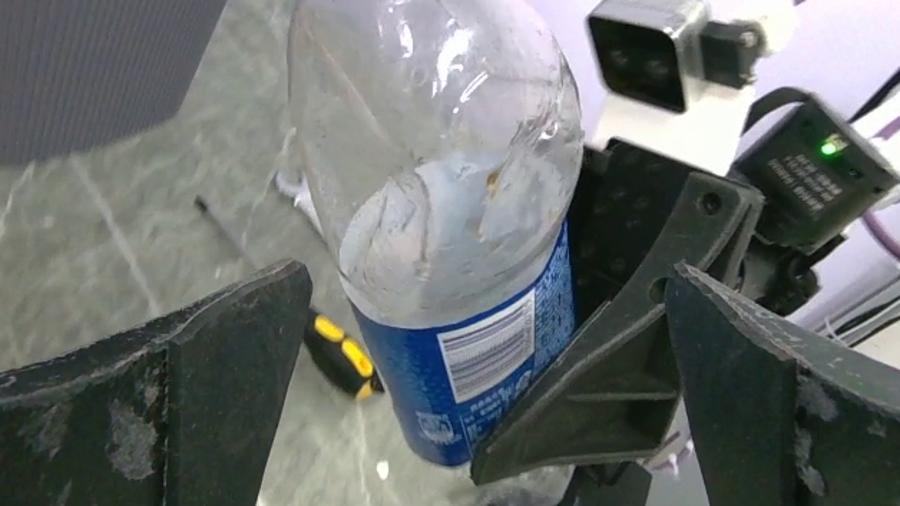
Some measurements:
**Question:** how far the black-and-yellow screwdriver from gripper fingers
**Answer:** 315 millimeters

**Question:** In order to align with the bottle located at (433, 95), should the arm translate left or right?
**Answer:** left

**Question:** Given the gripper's current pointing direction, how far ahead of the fingertips is the bottle?
**Answer:** 18 millimeters

